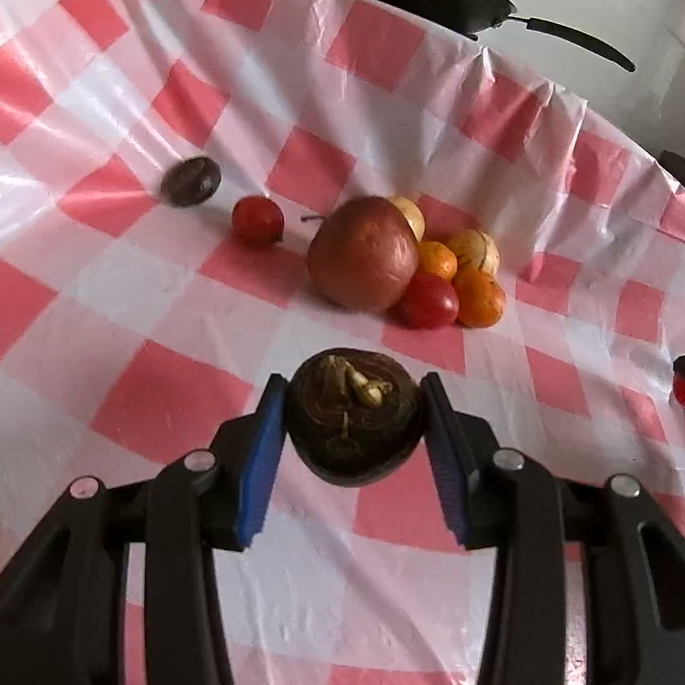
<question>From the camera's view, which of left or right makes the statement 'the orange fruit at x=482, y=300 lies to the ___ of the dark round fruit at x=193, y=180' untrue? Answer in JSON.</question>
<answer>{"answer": "left"}</answer>
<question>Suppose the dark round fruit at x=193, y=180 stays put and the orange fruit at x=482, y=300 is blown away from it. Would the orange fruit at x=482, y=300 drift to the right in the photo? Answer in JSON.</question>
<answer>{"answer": "yes"}</answer>
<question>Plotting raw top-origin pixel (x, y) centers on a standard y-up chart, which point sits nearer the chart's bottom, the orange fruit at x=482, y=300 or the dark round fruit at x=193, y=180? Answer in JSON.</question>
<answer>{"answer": "the dark round fruit"}</answer>
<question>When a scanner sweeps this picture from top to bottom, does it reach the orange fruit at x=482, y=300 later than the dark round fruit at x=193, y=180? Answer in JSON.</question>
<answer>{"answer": "yes"}</answer>
